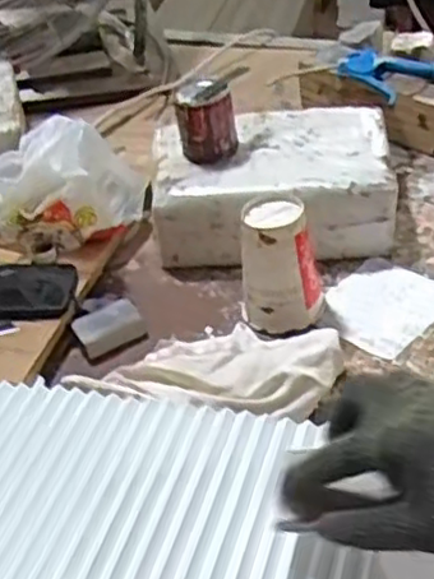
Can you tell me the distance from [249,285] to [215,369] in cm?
12.9

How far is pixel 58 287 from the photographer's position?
2.933 ft

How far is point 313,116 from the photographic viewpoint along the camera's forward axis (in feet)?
3.14

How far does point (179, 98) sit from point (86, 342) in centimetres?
28.5

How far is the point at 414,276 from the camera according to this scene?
852 mm

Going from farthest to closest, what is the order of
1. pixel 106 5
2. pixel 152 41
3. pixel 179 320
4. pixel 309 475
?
1. pixel 106 5
2. pixel 152 41
3. pixel 179 320
4. pixel 309 475

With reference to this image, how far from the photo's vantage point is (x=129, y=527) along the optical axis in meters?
0.56

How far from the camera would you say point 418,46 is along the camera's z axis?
1.14 meters

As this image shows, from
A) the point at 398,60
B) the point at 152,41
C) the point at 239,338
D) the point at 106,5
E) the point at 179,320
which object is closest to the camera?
the point at 239,338

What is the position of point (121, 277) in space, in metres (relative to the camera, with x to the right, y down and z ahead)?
(-0.110, -0.014, 0.940)

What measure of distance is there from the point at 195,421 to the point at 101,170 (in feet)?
1.46

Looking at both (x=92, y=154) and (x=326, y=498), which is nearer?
(x=326, y=498)

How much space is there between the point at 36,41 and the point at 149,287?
0.61 metres

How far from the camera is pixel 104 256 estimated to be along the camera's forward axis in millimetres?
921

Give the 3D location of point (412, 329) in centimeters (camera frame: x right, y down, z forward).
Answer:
(19.6, 4.0, 79.6)

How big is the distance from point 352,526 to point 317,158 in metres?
0.53

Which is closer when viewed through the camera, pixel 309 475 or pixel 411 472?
pixel 411 472

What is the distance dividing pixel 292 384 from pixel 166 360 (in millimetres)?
116

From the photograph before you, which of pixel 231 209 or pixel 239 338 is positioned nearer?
pixel 239 338

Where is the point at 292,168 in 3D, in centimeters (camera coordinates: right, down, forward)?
(8.3, -13.1, 88.5)

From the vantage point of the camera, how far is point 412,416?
0.43 metres

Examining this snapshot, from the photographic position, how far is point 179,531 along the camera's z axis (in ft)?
1.79

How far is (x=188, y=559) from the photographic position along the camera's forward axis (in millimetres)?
526
